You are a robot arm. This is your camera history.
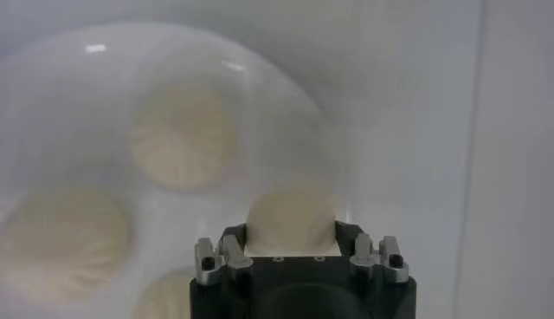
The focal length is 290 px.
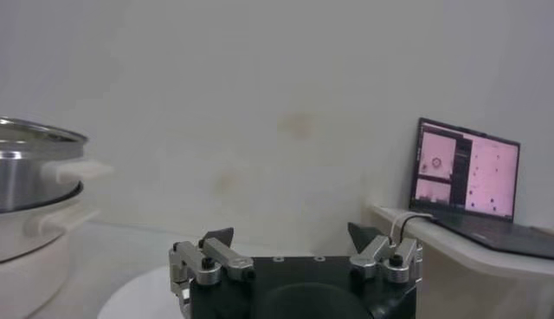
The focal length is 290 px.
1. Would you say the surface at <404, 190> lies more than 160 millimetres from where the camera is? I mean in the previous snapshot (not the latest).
yes
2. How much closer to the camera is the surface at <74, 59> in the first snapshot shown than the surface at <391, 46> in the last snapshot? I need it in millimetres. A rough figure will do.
562 millimetres
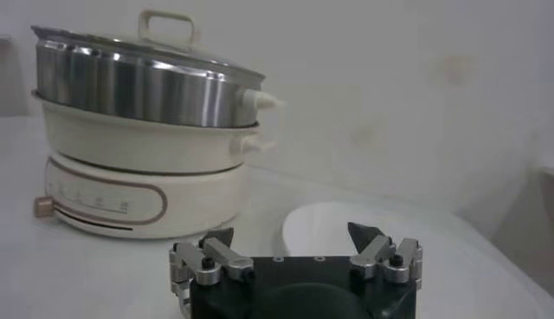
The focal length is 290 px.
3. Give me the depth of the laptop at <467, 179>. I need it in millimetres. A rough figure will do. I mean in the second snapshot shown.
approx. 803 millimetres
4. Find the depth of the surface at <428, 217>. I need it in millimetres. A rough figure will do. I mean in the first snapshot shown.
approx. 340 millimetres
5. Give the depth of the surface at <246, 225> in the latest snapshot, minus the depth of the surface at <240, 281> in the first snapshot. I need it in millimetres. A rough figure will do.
295 millimetres
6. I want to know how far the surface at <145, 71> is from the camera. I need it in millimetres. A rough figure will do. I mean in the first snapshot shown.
approx. 222 millimetres
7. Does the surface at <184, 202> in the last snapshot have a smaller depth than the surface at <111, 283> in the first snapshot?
no
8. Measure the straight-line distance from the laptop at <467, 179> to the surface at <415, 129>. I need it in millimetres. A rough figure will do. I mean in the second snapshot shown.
approx. 205 millimetres
